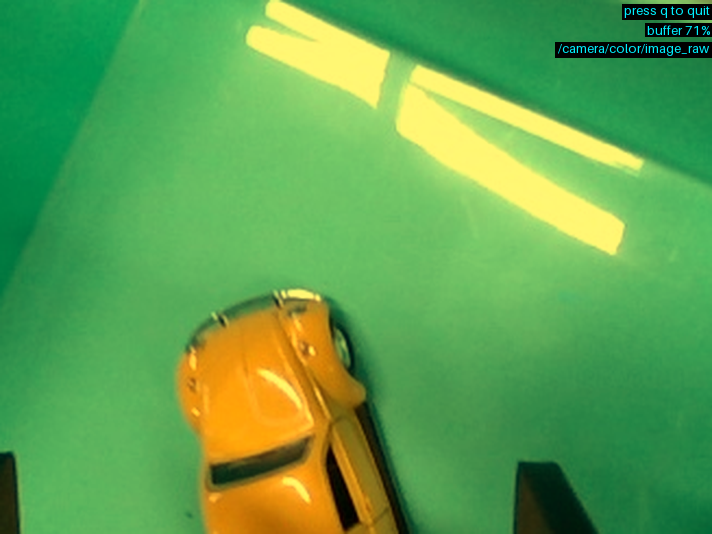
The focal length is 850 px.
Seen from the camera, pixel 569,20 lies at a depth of 6.0 inches.
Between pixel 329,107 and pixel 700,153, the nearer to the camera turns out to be pixel 700,153.
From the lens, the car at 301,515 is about 8.5 inches away.
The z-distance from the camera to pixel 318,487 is 8.5 inches.
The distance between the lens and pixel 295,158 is 9.8 inches.
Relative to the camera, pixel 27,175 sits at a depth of 10.0 inches.
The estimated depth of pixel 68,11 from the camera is 9.2 inches.
